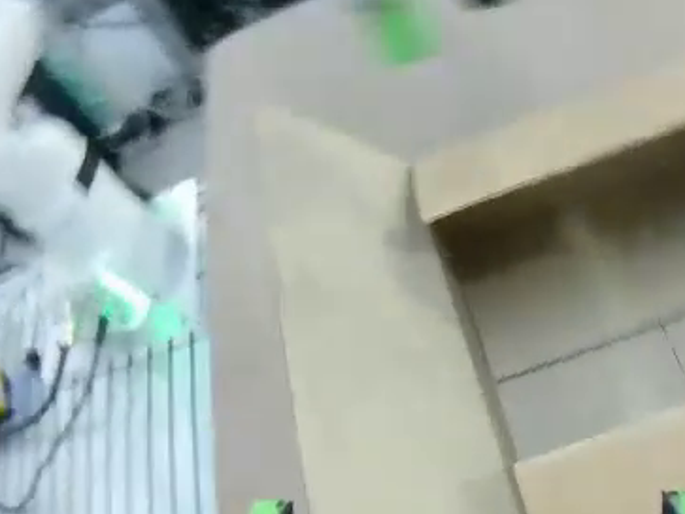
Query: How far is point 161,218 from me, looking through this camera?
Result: That's 84.2 cm.
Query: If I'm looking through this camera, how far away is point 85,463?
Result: I'd estimate 73.3 cm.
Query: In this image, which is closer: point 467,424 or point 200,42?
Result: Point 467,424 is the nearer one.
